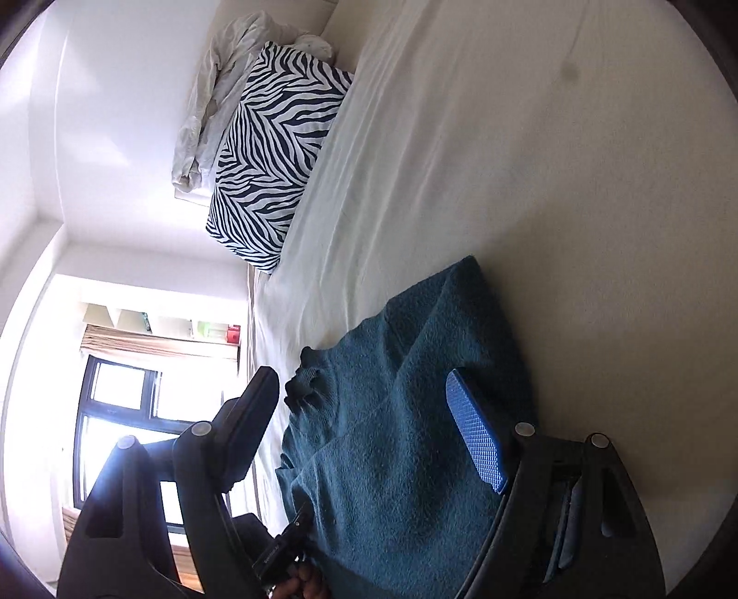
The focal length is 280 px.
| sensor-to-spot at pixel (163, 420) distance | 200cm |
| 3D distance between the spot at pixel (461, 282) and the spot at pixel (437, 492) | 10cm |
| estimated depth of the spot at pixel (437, 492) | 11cm |
